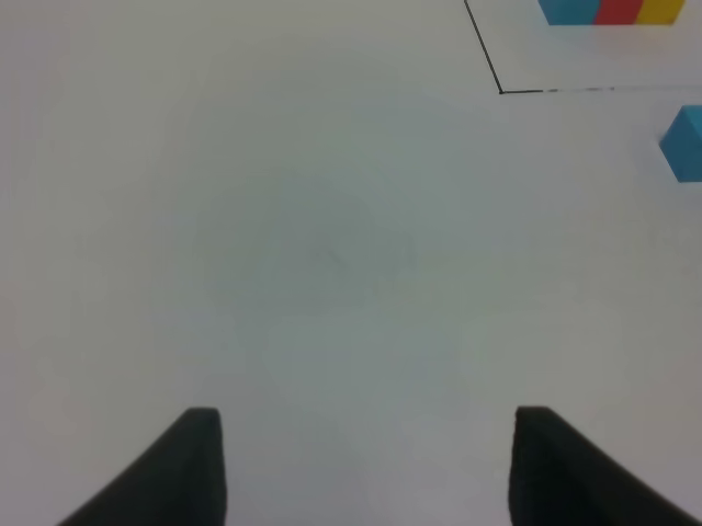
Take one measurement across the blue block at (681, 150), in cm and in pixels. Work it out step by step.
Real span ≈ 5.2 cm
Endpoints: (681, 111), (681, 181)
Span in pixels = 181 - 111 = 70 px
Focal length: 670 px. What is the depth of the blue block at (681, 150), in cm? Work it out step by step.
Depth = focal length * real span / span in pixels = 670 * 5.2 / 70 = 49.8 cm
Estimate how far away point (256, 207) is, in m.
0.457
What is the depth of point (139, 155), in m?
0.477
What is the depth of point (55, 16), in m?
0.560
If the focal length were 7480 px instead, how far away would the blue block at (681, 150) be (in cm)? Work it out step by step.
Depth = focal length * real span / span in pixels = 7480 * 5.2 / 70 = 555.7 cm
